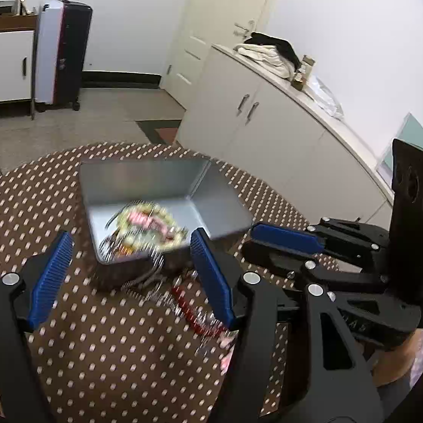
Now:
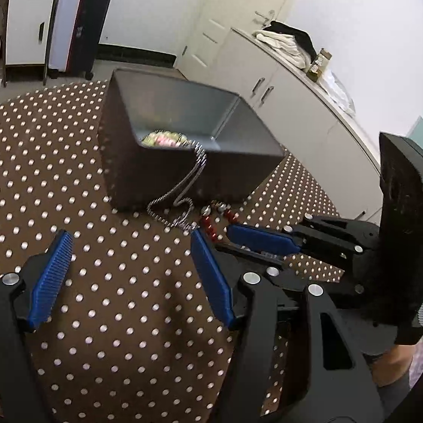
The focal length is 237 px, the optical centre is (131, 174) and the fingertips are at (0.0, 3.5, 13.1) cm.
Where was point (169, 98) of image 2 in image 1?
[138, 173]
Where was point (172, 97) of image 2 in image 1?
[142, 172]
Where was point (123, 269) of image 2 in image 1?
[104, 340]
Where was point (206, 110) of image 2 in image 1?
[177, 176]
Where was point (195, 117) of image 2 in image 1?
[168, 184]
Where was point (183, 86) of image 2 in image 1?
[151, 164]
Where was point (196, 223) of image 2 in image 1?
[168, 293]
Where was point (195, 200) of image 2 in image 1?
[166, 274]
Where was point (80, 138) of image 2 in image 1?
[62, 208]
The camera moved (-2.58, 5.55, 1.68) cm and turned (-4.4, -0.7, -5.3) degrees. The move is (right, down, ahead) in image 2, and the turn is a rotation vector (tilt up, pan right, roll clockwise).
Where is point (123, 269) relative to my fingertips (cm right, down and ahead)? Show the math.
In image 1: (104, 340)
Lens distortion: too large to triangulate
Depth by eye ≈ 14.5 cm
Right of the camera ≈ -0.5 cm
Down from the camera ≈ 6.1 cm
From the fingertips = (right, down, depth) - fingertips = (-0.5, 6.1, 14.5) - (0.0, 3.5, 13.1) = (-0.5, 2.6, 1.4) cm
Would closing now pinch that exact spot? no
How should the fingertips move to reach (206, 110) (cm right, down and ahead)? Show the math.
In image 1: (177, 176)
Lens distortion: too large to triangulate
Depth by eye ≈ 23.3 cm
Right of the camera ≈ 7.9 cm
Down from the camera ≈ -6.8 cm
From the fingertips = (right, down, depth) - fingertips = (7.9, -6.8, 23.3) - (0.0, 3.5, 13.1) = (7.9, -10.3, 10.2) cm
Would closing now pinch that exact spot? no
